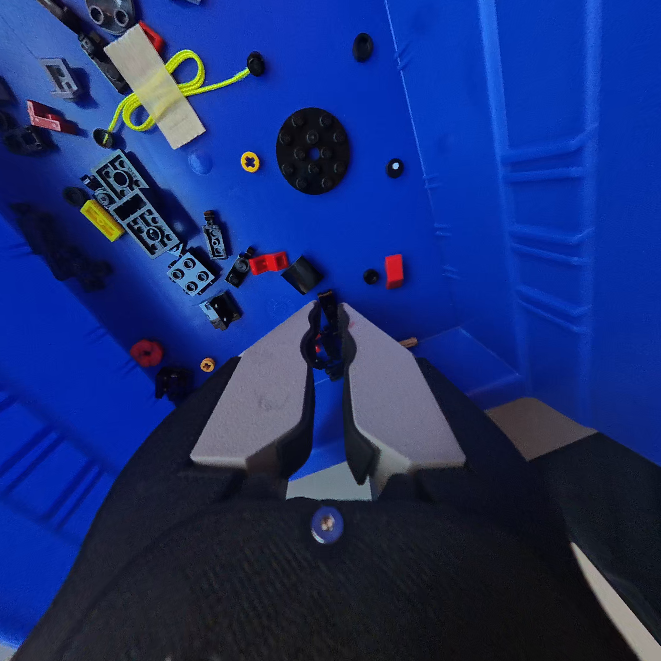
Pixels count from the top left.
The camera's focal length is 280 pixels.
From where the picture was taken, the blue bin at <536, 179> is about 0.08 m away.
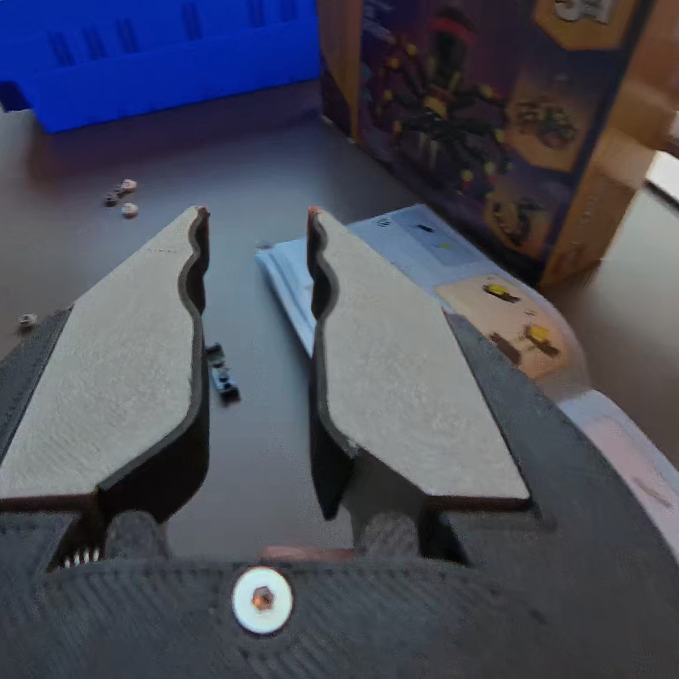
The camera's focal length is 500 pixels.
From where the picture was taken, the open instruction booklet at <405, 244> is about 0.26 m away.
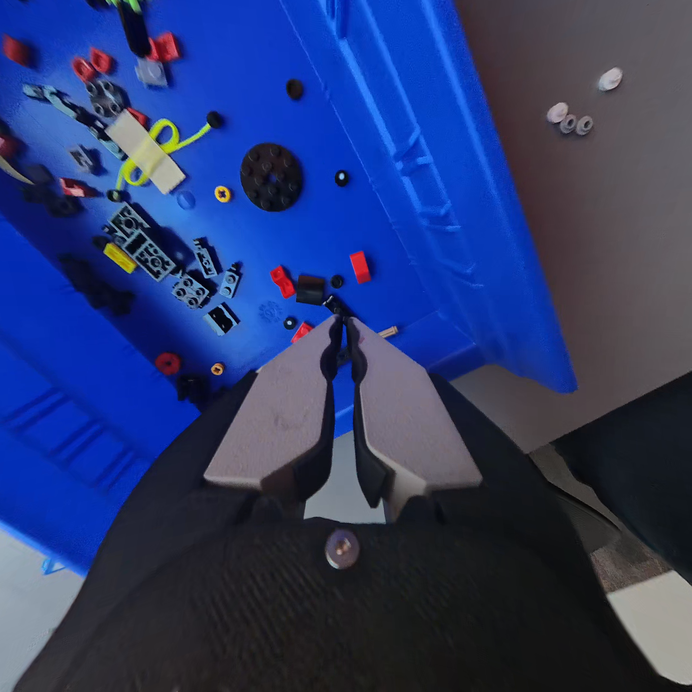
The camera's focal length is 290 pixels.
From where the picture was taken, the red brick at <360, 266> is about 0.17 m away.
